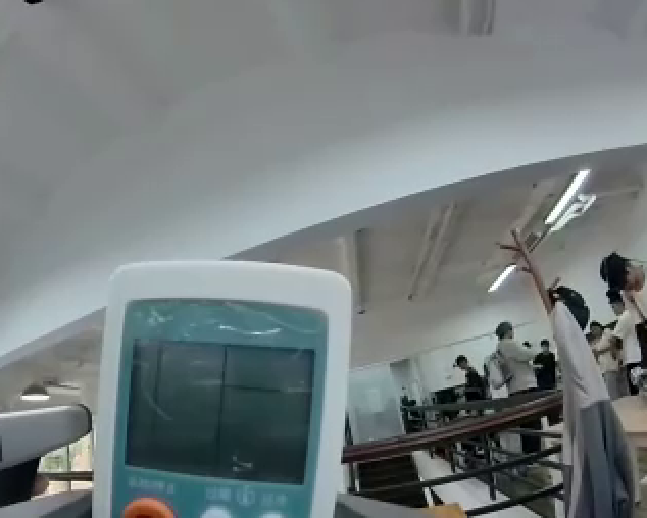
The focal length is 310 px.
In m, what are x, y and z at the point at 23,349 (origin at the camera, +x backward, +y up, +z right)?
(-1.721, -0.658, -2.535)

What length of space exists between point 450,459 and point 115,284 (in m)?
4.658

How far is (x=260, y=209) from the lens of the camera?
1834 mm

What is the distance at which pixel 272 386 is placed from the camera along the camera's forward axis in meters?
0.074

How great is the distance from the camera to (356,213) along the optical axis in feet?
5.694

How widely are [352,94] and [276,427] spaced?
240.5 cm

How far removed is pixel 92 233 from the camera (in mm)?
2025

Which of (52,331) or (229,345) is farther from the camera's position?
(52,331)

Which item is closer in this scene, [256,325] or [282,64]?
[256,325]

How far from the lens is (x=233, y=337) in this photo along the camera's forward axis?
0.251ft

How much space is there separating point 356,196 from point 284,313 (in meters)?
1.735

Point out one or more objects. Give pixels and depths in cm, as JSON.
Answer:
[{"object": "white remote control", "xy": [217, 490], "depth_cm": 6.1}]

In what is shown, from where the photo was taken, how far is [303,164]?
1.944m

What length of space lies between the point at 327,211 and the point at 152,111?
182.1 centimetres

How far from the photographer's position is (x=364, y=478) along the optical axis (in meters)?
4.996

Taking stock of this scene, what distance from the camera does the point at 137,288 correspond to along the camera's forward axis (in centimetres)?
7.5

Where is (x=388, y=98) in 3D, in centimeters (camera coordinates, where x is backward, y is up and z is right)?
(-209.4, 104.2, 46.1)

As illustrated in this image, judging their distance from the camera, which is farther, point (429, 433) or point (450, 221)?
point (450, 221)
